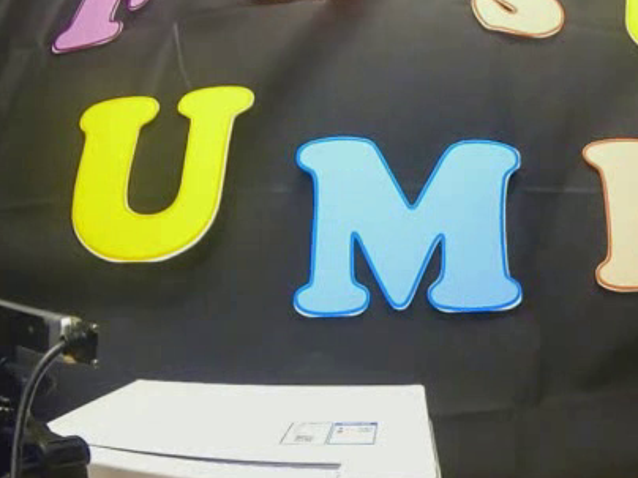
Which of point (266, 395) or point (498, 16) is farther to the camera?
point (498, 16)

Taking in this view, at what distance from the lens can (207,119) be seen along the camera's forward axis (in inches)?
31.93

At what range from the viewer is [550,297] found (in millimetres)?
701

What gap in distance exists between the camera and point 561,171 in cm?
73.6

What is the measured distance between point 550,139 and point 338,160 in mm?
343

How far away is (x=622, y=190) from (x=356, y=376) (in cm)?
54.6

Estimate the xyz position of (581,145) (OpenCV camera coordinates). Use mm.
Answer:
(418, -186, 740)

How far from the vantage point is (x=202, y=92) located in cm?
82.4

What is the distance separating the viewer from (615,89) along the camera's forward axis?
29.68 inches

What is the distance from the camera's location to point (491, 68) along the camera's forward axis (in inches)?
30.95

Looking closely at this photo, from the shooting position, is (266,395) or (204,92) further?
(204,92)

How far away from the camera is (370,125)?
2.575ft

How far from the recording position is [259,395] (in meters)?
0.61

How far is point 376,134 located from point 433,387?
44.4 centimetres

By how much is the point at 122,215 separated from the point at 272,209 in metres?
0.26

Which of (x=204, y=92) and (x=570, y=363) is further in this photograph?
(x=204, y=92)

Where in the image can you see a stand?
(30, 455)

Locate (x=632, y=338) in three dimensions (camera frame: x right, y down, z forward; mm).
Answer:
(482, 177, 663)
